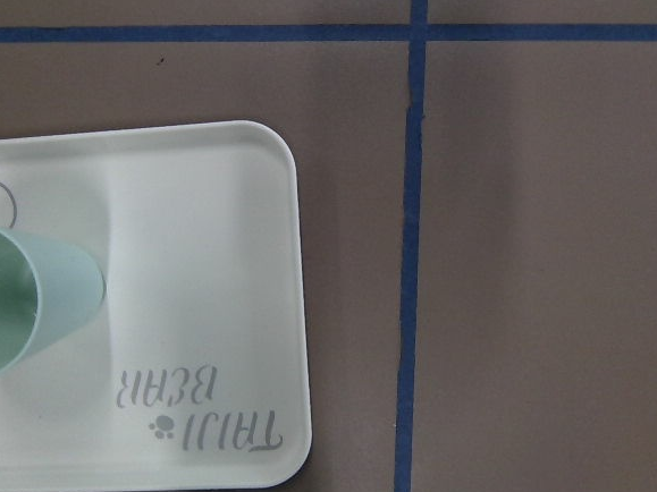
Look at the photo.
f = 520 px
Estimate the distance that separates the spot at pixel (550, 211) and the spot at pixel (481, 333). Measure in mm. My estimate is 84 millimetres.
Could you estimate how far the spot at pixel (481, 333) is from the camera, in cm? Its depth is about 31.9 centimetres.
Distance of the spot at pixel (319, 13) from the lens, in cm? 32.2 centimetres.
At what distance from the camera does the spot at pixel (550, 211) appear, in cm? I'd estimate 31.6 centimetres.
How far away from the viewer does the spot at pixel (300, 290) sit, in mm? 320 millimetres, roughly.
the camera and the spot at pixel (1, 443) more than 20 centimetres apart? yep
